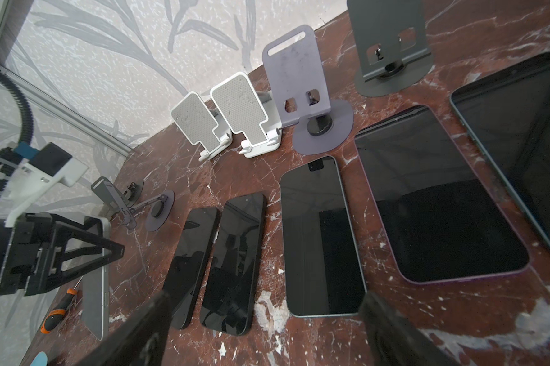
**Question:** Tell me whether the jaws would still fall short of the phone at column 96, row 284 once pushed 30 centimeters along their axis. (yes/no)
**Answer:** No

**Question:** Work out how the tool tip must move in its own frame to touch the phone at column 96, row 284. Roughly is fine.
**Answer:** Left by 22 centimeters / down by 16 centimeters / forward by 14 centimeters

